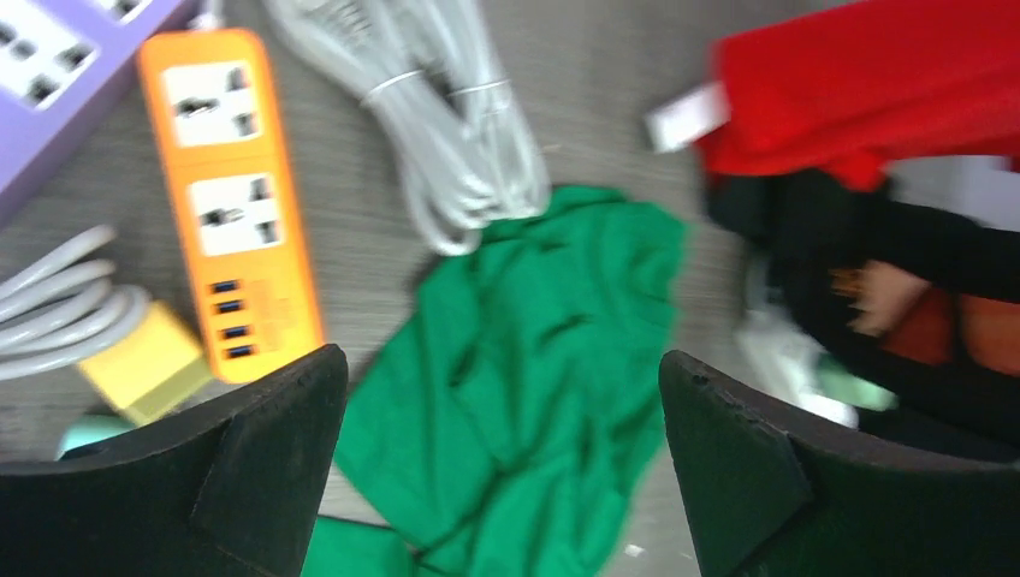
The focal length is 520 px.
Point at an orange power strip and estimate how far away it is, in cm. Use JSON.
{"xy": [207, 75], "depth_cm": 22.4}
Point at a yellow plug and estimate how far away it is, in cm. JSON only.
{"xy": [150, 372], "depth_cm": 22.8}
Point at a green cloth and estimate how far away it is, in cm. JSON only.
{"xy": [500, 433], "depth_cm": 33.8}
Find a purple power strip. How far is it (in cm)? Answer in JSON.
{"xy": [69, 77], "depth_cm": 20.6}
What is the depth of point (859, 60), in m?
0.224
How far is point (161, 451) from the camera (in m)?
0.071
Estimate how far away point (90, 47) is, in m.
0.209
